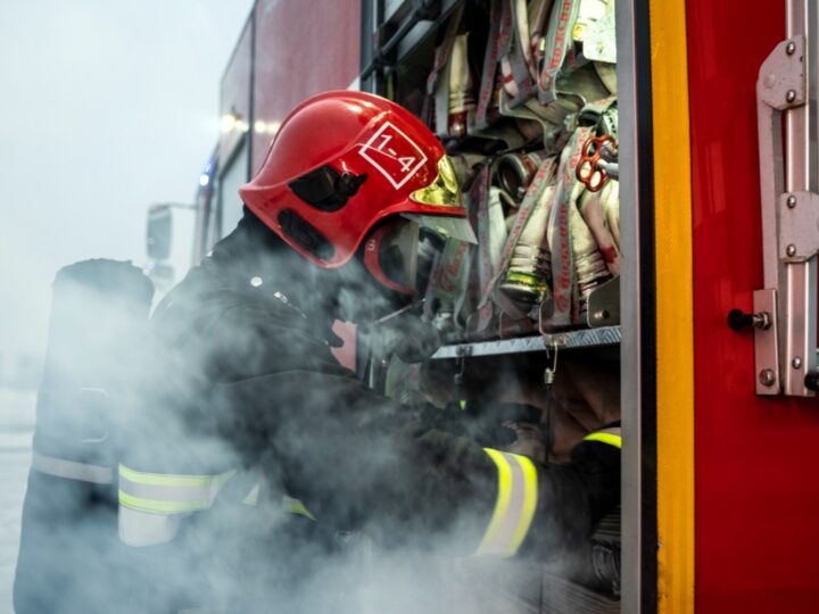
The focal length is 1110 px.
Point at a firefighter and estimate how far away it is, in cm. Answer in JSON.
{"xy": [306, 414], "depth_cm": 134.8}
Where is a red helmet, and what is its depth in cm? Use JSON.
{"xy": [353, 177], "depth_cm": 164.1}
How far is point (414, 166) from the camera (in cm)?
168.1
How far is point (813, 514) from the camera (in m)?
1.18
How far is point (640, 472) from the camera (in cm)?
118.5
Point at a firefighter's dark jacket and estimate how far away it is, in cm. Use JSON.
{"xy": [325, 414], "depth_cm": 134.5}
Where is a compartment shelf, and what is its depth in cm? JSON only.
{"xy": [535, 342], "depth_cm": 172.3}
